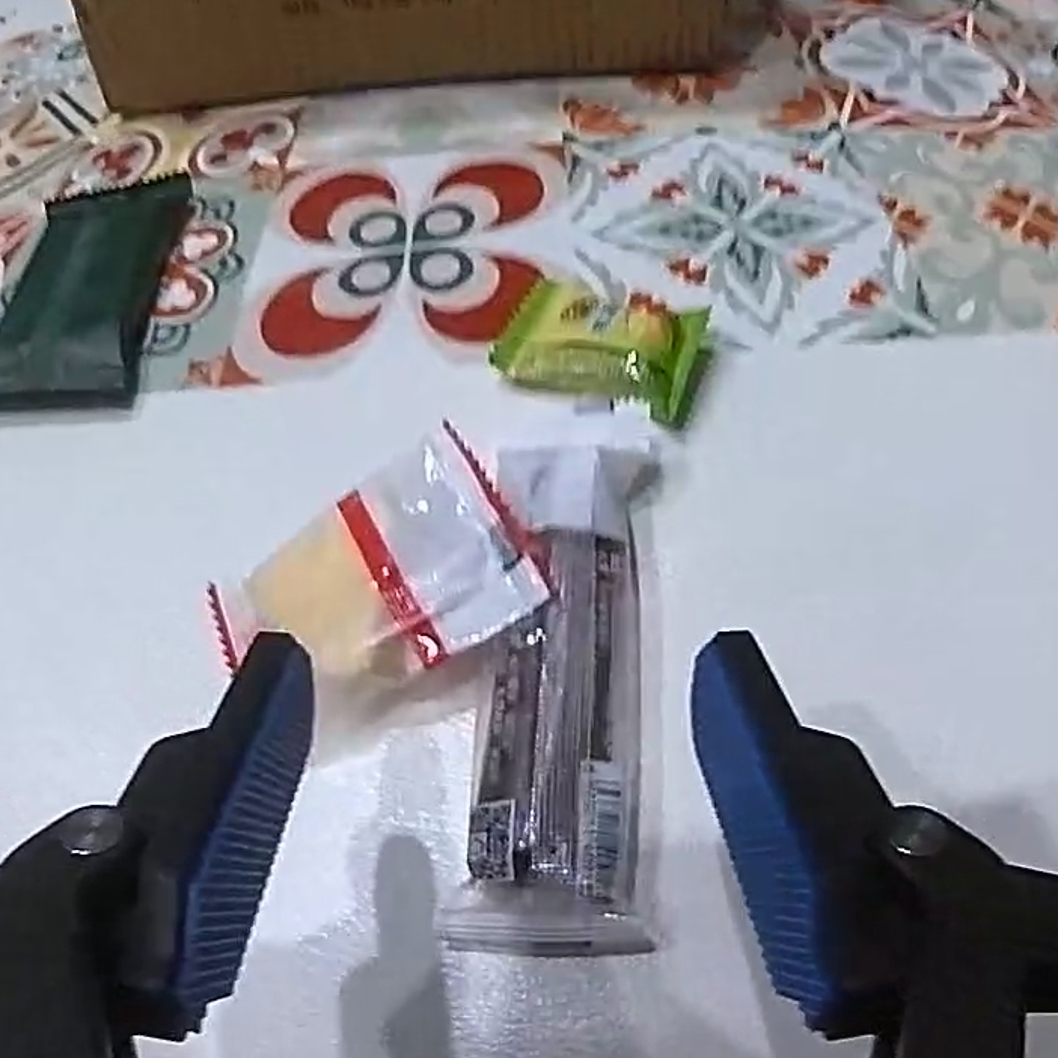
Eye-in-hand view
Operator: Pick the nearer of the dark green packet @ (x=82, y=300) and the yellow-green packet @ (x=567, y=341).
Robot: the yellow-green packet
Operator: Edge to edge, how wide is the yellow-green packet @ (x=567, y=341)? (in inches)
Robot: 0.9 in
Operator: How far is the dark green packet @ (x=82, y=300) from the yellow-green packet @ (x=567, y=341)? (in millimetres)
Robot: 138 mm
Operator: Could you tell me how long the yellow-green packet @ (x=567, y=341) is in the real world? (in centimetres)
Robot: 4.7 cm
